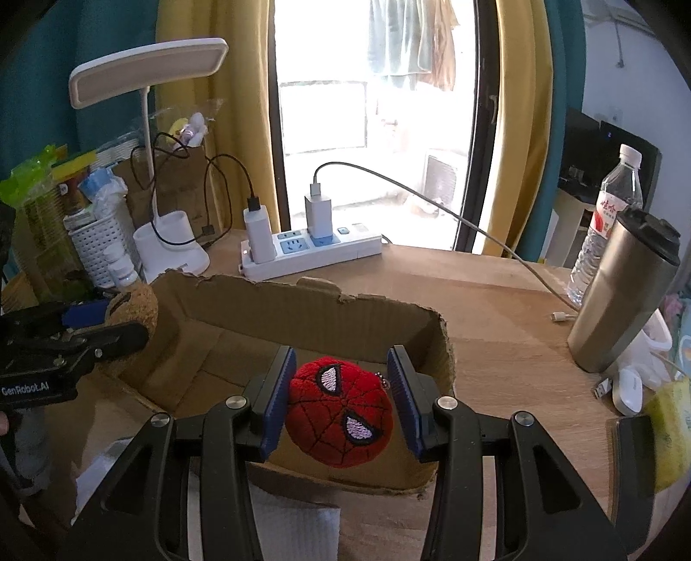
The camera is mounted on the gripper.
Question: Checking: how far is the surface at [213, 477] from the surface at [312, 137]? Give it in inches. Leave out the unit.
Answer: 76.7

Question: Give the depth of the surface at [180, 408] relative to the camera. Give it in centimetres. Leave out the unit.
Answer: 18.2

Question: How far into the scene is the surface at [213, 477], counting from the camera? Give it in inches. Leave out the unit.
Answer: 1.8

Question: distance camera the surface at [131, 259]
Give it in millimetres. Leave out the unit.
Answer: 310

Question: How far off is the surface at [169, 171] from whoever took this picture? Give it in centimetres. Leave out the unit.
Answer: 30.7

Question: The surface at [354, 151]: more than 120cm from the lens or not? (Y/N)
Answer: Y

